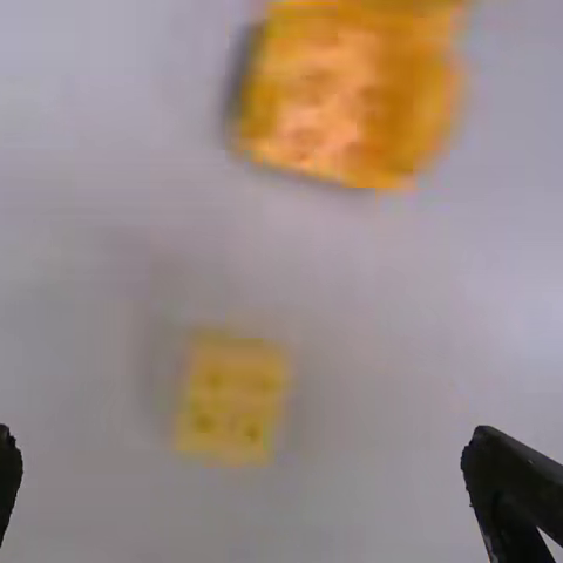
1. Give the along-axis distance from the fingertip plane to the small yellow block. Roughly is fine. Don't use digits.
five centimetres
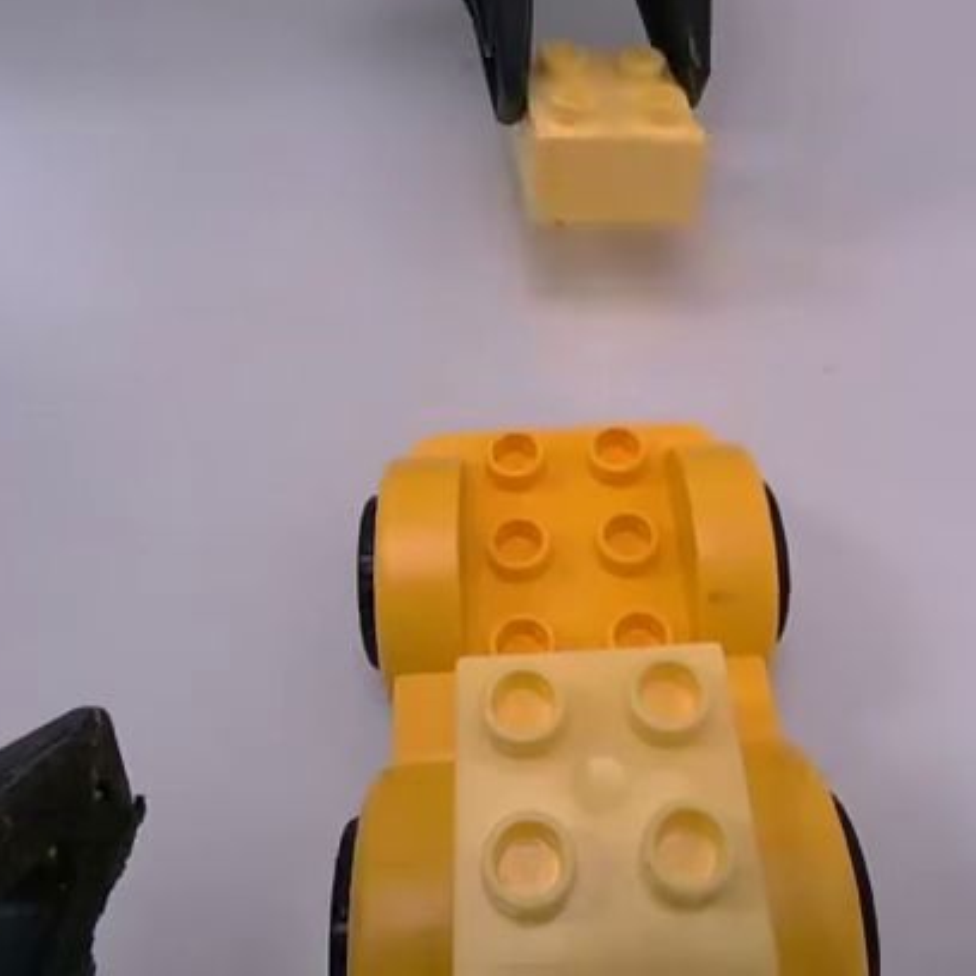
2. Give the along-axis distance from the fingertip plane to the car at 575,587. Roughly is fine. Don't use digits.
four centimetres
